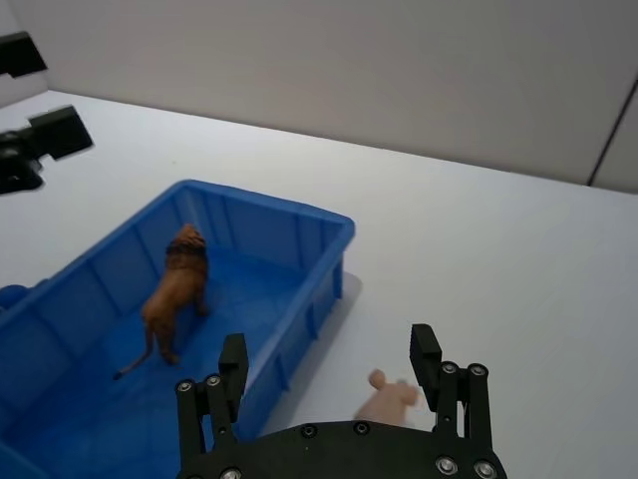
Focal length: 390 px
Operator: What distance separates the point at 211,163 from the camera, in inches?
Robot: It's 20.4 inches away.
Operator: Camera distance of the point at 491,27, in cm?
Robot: Roughly 39.9 centimetres.
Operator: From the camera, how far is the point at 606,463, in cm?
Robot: Around 23.2 centimetres.
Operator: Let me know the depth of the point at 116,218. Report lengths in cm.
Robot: About 43.7 centimetres from the camera.
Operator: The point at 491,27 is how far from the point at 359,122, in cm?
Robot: Close to 18.7 centimetres.
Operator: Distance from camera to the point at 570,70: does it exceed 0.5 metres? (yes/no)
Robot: No.
